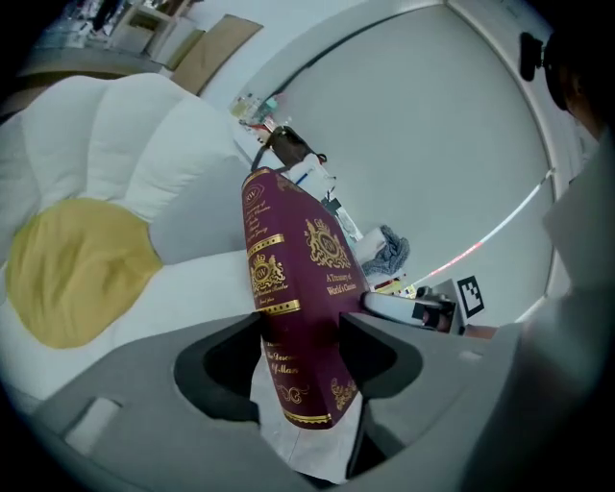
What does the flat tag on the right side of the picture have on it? It has a black and white square marker pattern.
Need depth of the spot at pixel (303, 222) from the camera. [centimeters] 11.8 cm
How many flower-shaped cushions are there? Just one.
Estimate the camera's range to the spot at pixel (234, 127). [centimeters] 70.3 cm
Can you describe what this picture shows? A gripper holds a maroon object with gold lettering, next to a white and yellow flower-shaped cushion, with assorted small items in the background.
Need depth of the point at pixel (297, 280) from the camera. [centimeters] 9.6 cm
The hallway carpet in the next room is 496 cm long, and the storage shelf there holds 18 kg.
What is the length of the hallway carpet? 496 cm
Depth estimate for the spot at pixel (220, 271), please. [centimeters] 28.7 cm
